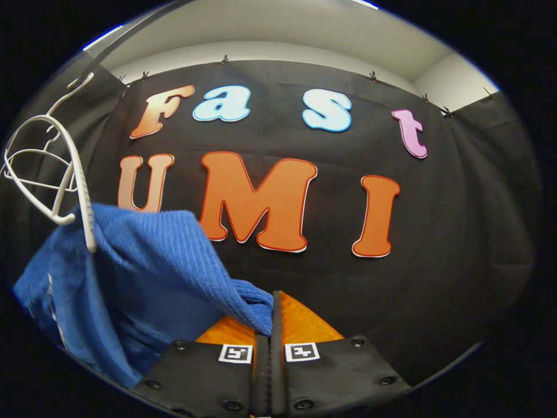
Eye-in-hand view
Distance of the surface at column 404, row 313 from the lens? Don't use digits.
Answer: fifty-three centimetres
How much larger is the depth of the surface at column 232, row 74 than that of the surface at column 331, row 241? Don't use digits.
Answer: twelve centimetres
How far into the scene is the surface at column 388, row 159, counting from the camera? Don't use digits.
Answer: sixty-one centimetres
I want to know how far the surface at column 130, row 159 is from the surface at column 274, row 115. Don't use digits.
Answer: sixty-six centimetres
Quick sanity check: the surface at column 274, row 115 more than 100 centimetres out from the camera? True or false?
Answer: false
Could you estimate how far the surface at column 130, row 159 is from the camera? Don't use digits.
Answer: sixty-one centimetres
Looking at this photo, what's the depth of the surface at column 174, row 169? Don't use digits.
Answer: sixty centimetres
